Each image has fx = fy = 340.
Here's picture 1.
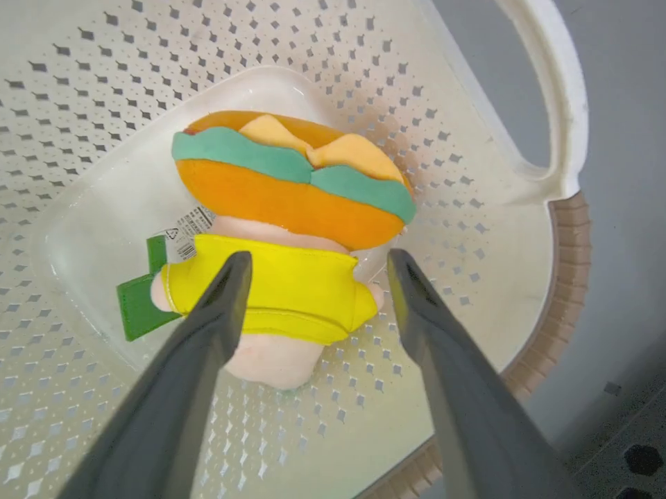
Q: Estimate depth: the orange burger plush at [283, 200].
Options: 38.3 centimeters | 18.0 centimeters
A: 18.0 centimeters
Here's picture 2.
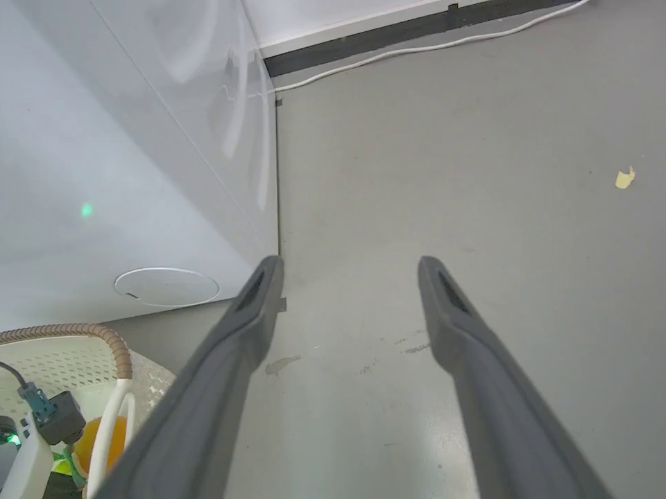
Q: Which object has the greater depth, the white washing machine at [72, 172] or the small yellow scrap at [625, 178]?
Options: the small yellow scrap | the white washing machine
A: the small yellow scrap
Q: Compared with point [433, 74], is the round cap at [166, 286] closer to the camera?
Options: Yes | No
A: Yes
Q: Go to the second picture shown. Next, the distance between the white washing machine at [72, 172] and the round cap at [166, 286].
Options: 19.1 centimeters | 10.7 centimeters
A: 19.1 centimeters
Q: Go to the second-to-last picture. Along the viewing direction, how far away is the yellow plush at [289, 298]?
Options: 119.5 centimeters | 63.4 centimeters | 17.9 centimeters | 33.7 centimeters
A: 17.9 centimeters
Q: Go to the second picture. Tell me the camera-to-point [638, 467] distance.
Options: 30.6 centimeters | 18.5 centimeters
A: 30.6 centimeters
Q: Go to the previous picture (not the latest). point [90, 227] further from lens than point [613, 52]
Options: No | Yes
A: No
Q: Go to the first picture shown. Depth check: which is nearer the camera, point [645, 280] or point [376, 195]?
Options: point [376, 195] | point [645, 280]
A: point [376, 195]
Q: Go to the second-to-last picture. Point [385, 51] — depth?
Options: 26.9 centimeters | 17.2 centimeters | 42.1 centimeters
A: 17.2 centimeters
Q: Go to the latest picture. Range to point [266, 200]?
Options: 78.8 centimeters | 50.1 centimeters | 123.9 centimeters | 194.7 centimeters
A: 50.1 centimeters
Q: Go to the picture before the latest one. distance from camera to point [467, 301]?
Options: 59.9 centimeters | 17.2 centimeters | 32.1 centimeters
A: 17.2 centimeters
